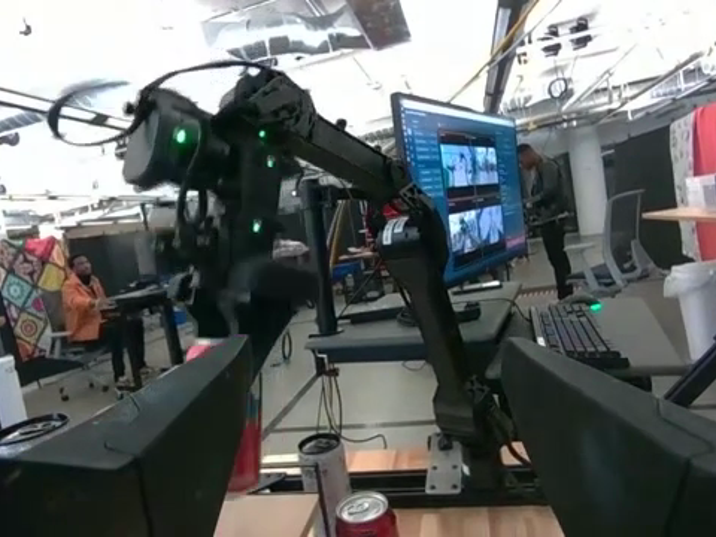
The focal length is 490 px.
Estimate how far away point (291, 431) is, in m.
3.118
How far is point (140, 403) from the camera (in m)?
0.071
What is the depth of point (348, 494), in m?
0.574
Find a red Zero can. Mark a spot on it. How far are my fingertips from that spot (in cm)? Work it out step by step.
Where the fingertips would meet: at (378, 357), depth ≈ 11.0 cm
Red Zero can: at (364, 513), depth ≈ 48.5 cm
Forward = object depth - fingertip depth = 48.5 - 11.0 = 37.5 cm
Right of the fingertips ≈ 2.1 cm
Down from the fingertips ≈ 22.4 cm
Straight-line distance = sqrt(forward^2 + right^2 + down^2) = sqrt(37.5^2 + 2.1^2 + 22.4^2) = 43.7 cm
